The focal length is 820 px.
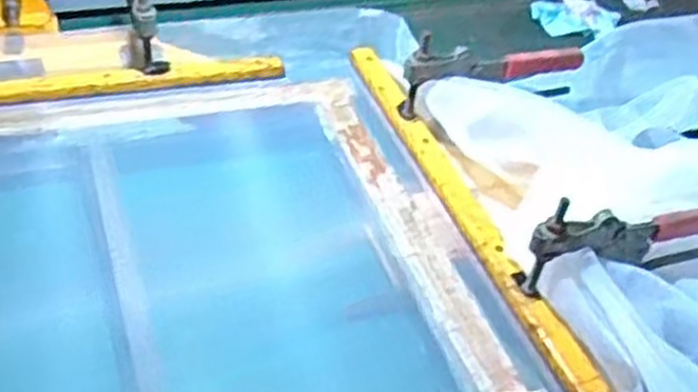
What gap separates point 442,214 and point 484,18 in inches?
21.54

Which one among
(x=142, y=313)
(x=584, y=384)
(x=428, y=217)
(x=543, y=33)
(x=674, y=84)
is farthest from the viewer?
(x=543, y=33)

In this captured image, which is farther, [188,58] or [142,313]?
[188,58]

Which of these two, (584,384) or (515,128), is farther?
(515,128)

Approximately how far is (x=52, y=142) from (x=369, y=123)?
34.6 centimetres

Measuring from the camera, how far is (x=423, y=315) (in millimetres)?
732

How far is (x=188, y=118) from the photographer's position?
0.925m

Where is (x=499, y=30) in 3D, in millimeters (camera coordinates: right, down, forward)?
(230, -253, 1259)

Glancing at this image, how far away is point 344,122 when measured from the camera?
935 mm

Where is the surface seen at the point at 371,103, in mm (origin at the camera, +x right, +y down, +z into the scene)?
(26, -107, 957)

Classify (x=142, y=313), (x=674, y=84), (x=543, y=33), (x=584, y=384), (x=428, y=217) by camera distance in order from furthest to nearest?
(x=543, y=33), (x=674, y=84), (x=428, y=217), (x=142, y=313), (x=584, y=384)

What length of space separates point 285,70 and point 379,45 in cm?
11.8

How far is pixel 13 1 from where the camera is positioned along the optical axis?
1.058 meters

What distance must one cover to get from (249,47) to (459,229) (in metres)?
0.379

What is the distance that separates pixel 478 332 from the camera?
2.357 feet

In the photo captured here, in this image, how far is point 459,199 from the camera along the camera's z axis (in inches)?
32.40

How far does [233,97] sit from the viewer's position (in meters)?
0.941

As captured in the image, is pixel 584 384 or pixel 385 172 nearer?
pixel 584 384

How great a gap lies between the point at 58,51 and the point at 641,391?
76.8 centimetres

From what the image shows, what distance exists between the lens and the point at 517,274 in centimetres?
74.2

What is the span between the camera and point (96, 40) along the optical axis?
3.356 ft

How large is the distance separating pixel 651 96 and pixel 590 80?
0.271 ft

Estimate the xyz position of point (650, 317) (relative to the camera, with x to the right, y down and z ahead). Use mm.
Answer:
(253, 102, 685)
